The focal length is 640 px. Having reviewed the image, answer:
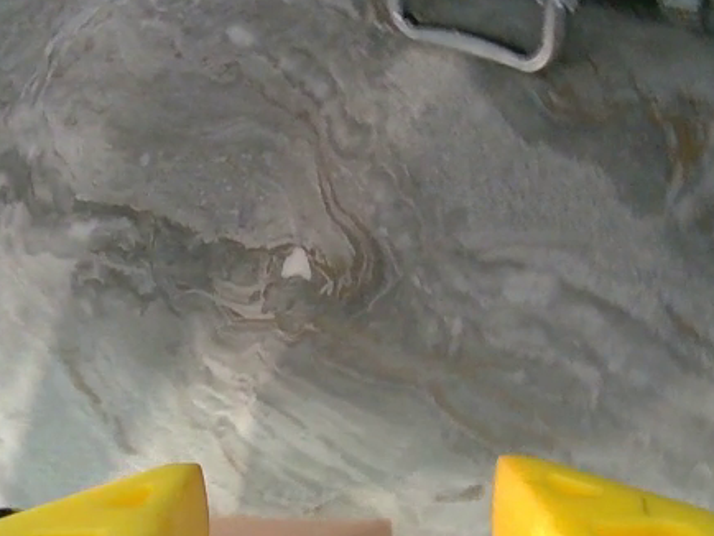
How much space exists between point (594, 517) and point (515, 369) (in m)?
0.205

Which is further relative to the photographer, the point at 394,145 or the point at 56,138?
the point at 56,138

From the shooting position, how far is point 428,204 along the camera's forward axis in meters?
0.316

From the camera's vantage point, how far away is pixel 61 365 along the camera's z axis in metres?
0.469

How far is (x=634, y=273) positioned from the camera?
0.254 m

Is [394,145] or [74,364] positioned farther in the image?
[74,364]

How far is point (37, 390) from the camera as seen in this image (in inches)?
18.95

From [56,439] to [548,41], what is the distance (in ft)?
1.345

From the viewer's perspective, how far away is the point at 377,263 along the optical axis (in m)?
0.326

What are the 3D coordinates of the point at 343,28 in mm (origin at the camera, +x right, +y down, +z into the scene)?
(-8, -142, 375)

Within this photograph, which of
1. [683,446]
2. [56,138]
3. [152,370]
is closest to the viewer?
[683,446]

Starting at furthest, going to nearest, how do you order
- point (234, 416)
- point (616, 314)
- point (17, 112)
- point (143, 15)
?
point (17, 112)
point (143, 15)
point (234, 416)
point (616, 314)

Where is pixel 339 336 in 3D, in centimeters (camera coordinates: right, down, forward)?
(-0.9, 3.5, 33.0)

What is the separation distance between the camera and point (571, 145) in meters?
0.280

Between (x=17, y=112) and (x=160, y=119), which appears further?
(x=17, y=112)

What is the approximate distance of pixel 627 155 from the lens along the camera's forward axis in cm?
26.5

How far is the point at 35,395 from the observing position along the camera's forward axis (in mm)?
481

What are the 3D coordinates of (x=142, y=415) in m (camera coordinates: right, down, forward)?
(-0.136, 0.093, 0.405)

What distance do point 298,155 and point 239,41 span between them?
0.113 m

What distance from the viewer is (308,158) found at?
369 mm

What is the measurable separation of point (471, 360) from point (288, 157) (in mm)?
168

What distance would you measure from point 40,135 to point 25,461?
283 millimetres
